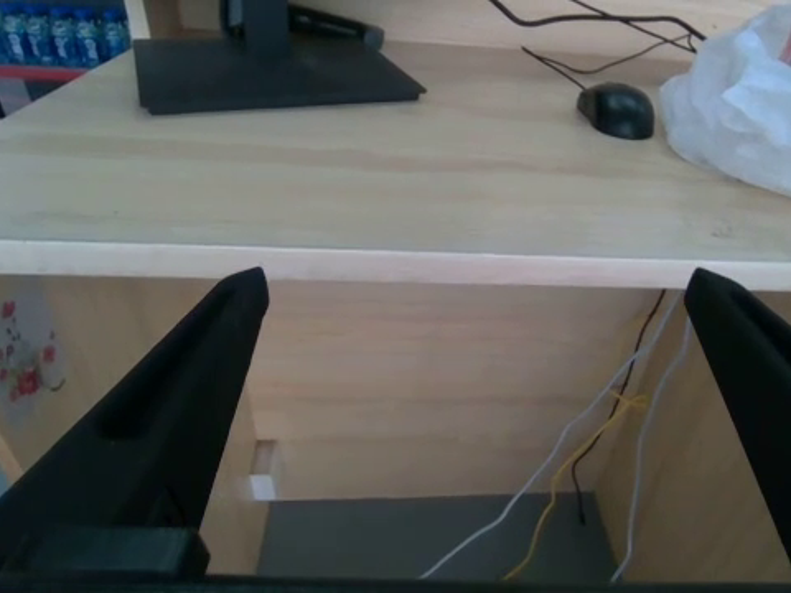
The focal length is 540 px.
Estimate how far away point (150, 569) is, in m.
0.06
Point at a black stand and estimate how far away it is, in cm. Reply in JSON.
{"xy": [267, 68], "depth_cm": 46.6}
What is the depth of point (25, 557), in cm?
6.2
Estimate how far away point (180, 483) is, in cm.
8.5
